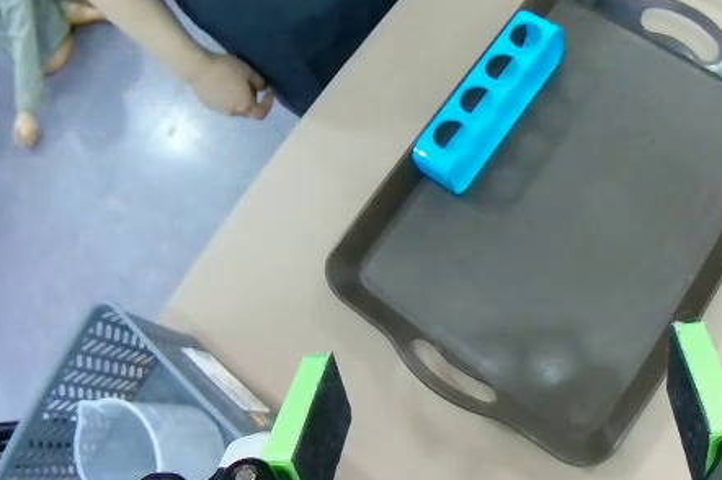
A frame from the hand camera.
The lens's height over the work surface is 504 mm.
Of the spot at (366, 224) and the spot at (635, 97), the spot at (366, 224) is higher.
